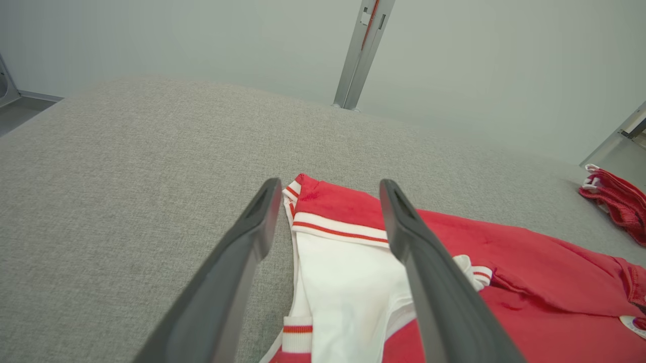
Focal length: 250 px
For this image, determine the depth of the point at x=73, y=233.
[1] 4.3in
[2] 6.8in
2

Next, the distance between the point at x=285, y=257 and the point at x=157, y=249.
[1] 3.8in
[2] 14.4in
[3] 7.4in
1

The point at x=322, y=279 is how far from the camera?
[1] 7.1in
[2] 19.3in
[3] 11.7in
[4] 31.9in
1

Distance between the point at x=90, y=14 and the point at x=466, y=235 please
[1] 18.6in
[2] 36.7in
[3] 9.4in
2

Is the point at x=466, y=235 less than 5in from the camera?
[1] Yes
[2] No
2

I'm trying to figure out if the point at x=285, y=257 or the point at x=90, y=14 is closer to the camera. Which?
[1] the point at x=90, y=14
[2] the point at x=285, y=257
2

